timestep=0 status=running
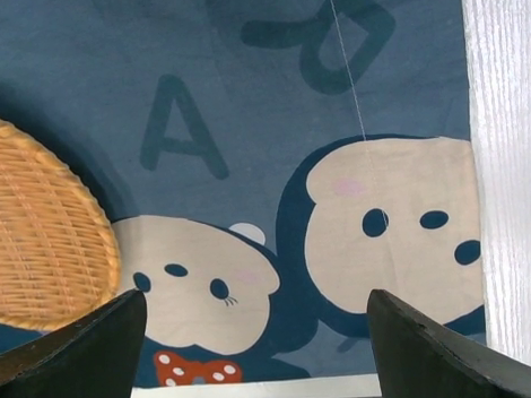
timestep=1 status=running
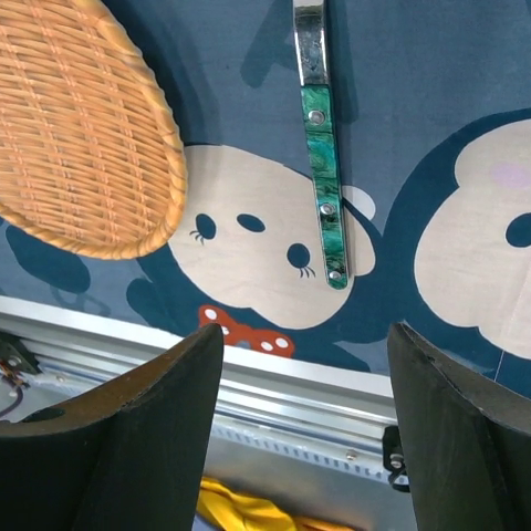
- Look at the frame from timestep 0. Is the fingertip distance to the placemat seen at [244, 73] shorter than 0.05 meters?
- no
